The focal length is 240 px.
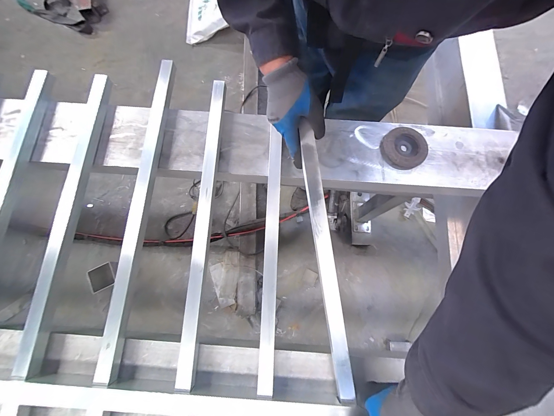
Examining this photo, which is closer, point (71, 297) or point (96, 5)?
point (71, 297)

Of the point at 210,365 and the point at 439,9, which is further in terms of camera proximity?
the point at 210,365

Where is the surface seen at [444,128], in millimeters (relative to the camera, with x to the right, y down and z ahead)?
(389, -184, 565)

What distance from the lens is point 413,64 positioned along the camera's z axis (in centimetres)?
49.8

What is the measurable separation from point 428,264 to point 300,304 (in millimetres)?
605

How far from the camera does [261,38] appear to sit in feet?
1.208

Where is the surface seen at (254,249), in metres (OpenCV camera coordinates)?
(-0.101, 0.187, 1.093)

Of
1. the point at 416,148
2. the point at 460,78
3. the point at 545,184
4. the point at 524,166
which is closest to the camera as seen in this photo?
the point at 545,184

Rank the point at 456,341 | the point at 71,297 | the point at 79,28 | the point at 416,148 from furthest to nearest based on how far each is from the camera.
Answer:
the point at 79,28 → the point at 71,297 → the point at 416,148 → the point at 456,341

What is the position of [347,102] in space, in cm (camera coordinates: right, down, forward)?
(18.4, -27.5, 63.5)

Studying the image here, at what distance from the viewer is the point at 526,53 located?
1500 mm

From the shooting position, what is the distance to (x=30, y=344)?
1.421ft

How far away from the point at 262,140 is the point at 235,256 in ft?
2.385

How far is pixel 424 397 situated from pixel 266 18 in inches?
21.30

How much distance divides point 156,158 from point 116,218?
0.902 m

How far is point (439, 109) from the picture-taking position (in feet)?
2.482

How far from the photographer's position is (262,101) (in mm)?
1337

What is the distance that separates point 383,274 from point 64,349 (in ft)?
3.730

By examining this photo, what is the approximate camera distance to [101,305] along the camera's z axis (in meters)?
1.162

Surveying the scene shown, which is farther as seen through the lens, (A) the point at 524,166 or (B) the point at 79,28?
(B) the point at 79,28

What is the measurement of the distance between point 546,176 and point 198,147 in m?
0.529

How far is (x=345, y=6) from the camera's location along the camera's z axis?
9.94 inches

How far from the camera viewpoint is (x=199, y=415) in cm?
39.9
